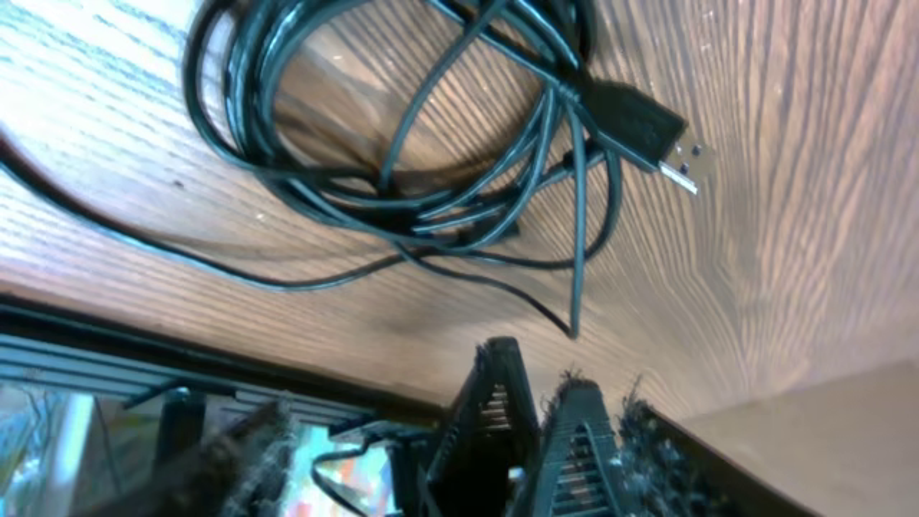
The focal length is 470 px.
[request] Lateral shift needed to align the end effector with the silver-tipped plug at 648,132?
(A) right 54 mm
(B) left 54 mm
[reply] A
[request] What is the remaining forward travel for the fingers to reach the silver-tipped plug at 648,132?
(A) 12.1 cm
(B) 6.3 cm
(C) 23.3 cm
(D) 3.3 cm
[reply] B
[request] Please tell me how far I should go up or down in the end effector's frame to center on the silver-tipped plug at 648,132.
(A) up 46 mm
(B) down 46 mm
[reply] A
